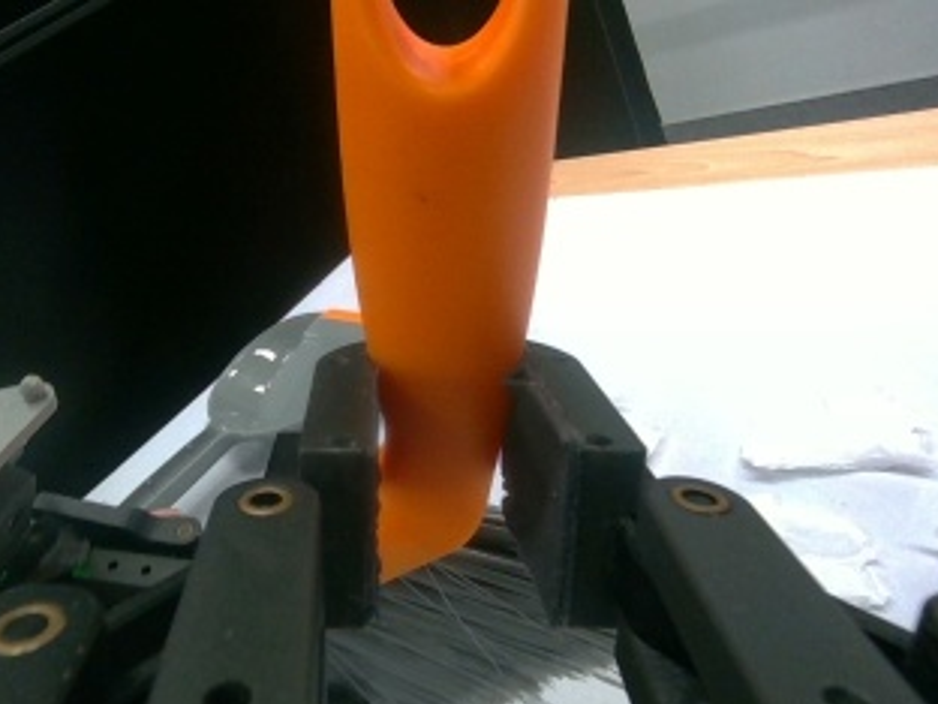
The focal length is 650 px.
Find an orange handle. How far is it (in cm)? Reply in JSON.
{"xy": [449, 106], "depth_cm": 7.7}
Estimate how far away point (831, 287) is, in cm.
29.7
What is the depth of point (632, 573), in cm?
7.4
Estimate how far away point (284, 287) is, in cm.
99.4
